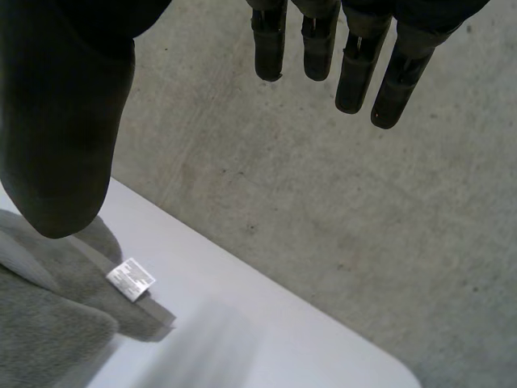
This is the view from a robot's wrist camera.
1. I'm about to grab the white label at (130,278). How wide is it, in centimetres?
4.4 centimetres
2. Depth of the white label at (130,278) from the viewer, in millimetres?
388 millimetres
